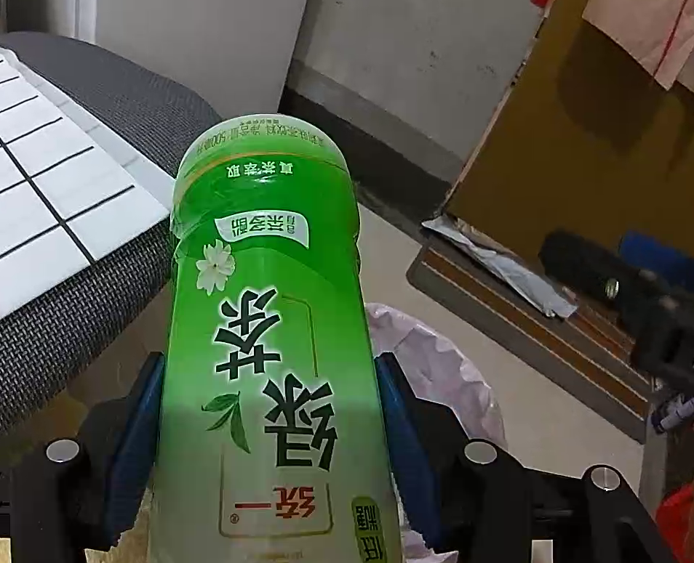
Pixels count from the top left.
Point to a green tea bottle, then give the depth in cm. <270, 383>, 9.4 centimetres
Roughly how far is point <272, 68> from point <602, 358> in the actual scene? 99.1 centimetres
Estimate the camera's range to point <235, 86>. 74.4 centimetres
